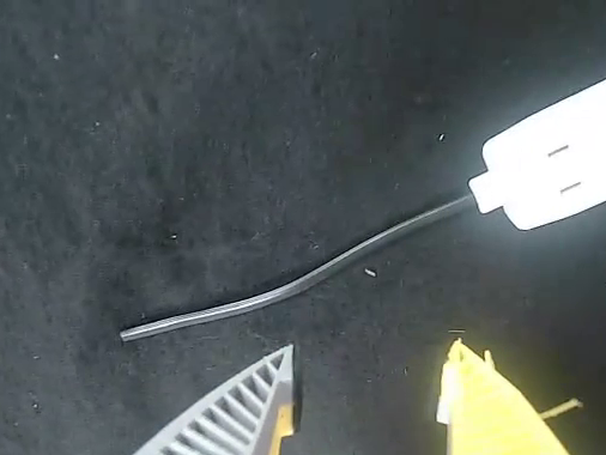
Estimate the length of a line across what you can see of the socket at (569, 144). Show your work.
Physical span: about 3.2 cm
Opposite edges: (552, 105), (596, 205)
Apparent span = sqrt((596 - 552)^2 + (205 - 105)^2) = 109 px
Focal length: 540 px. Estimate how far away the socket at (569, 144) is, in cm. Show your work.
Depth = focal length * physical span / apparent span = 540 * 3.2 / 109 = 15.9 cm
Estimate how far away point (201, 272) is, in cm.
18.5
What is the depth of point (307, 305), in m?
0.19
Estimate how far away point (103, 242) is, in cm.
18.1
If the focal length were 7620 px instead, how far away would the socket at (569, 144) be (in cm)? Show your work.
Depth = focal length * physical span / apparent span = 7620 * 3.2 / 109 = 223.7 cm
